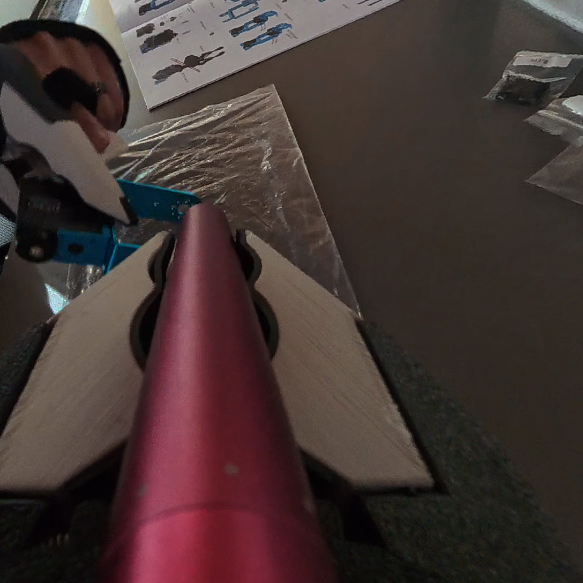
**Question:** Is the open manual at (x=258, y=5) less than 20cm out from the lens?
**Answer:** no

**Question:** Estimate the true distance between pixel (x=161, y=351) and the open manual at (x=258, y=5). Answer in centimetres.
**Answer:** approx 51cm

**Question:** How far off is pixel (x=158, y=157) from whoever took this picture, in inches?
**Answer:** The camera is 13in from pixel (x=158, y=157).

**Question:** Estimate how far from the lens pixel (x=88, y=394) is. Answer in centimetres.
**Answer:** Its depth is about 7cm.

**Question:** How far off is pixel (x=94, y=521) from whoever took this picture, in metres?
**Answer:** Its depth is about 0.05m.

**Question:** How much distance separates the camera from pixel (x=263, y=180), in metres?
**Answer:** Pixel (x=263, y=180) sits about 0.30m away.

